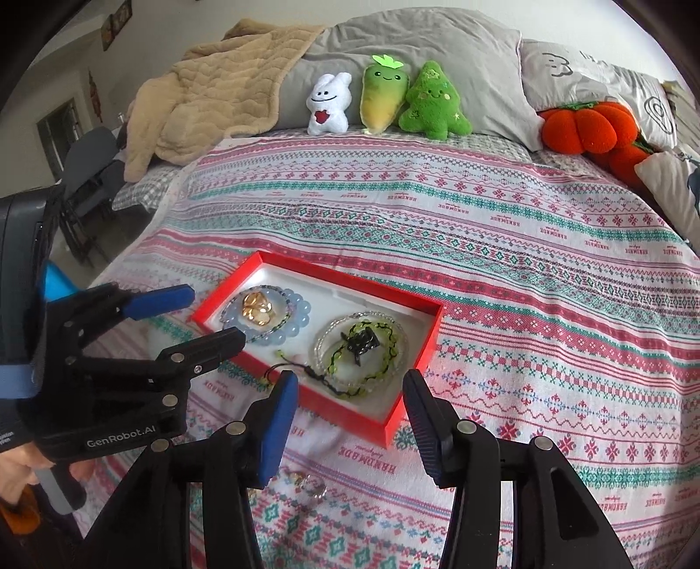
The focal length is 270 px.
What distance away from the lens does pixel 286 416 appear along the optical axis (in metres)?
0.093

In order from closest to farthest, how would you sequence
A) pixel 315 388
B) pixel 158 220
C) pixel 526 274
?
pixel 315 388 < pixel 526 274 < pixel 158 220

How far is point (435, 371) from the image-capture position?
7.98 inches

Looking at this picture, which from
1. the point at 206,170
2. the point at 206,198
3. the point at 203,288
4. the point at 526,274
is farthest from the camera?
the point at 206,170

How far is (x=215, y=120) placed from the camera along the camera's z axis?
662 mm

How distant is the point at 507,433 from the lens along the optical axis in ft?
0.510

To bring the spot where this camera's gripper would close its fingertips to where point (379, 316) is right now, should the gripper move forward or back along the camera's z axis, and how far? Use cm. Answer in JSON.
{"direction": "forward", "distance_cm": 6.7}

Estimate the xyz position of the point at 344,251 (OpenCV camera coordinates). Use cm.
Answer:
(-0.8, -6.2, 29.1)

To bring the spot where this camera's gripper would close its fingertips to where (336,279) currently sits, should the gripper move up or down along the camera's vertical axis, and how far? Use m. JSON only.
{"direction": "up", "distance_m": 0.060}

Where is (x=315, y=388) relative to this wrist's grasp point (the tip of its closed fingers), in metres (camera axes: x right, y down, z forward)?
(-0.024, 0.015, 0.039)

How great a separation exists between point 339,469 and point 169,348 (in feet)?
0.436

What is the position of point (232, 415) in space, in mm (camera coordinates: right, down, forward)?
(-98, 89, 196)

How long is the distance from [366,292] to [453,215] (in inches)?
7.69

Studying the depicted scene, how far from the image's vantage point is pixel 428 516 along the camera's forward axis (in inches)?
5.21

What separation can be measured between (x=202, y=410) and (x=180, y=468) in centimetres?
16.9

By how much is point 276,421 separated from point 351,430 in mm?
104

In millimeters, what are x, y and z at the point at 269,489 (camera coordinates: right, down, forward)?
(-59, 131, 156)

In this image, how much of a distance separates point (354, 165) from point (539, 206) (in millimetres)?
294

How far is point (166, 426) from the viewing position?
0.273 feet

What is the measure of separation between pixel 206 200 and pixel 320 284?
0.397 m

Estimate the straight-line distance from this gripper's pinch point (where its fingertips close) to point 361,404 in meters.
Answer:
0.037

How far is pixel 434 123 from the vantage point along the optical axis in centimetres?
47.3

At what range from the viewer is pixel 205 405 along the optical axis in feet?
0.669

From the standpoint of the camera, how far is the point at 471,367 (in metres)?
0.196

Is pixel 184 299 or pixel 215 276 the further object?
pixel 215 276

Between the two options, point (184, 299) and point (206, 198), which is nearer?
point (184, 299)

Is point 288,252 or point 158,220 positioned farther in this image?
point 158,220
